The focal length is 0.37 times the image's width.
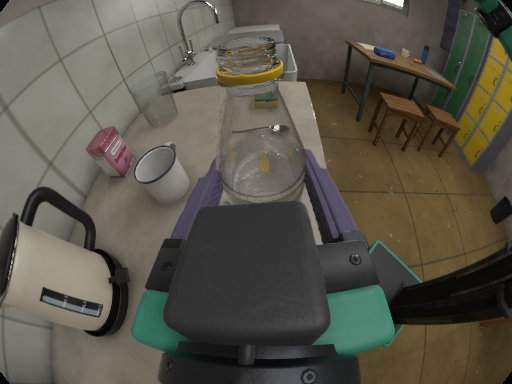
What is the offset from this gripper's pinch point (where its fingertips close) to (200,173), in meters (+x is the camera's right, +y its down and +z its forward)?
(-0.121, -0.010, 0.211)

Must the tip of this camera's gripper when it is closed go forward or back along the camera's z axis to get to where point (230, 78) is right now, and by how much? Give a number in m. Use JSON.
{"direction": "back", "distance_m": 0.099}

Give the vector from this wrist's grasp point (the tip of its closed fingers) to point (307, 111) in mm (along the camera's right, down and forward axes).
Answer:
(133, -189, 299)

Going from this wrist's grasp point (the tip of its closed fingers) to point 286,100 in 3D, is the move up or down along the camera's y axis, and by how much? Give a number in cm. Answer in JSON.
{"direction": "up", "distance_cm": 24.1}

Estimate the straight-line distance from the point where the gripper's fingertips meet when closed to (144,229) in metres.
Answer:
0.287

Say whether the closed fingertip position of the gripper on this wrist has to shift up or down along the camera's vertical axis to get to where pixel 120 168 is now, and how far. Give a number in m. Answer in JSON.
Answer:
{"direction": "up", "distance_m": 0.030}

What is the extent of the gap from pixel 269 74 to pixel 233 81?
0.049ft

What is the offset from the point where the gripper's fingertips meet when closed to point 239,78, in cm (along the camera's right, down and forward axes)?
(-1.3, -1.7, -10.0)

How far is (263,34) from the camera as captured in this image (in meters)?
1.211

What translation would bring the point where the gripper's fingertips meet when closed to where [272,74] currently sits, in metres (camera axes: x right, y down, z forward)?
(0.001, -0.020, -0.099)

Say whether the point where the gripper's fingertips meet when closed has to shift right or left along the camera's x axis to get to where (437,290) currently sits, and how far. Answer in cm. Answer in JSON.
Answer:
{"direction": "right", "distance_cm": 63.6}

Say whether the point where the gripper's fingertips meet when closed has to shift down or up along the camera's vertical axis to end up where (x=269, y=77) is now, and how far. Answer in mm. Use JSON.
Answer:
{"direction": "up", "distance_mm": 19}

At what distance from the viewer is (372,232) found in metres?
1.087

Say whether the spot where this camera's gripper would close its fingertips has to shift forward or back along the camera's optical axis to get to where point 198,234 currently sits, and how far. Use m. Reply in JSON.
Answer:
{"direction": "back", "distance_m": 0.123}

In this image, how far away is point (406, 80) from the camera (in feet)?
6.389

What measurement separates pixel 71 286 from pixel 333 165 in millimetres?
1593

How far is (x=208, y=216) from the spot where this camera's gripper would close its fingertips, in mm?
124

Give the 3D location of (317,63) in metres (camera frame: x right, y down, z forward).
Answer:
(0.871, -1.820, 2.138)

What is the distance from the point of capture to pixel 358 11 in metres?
1.335
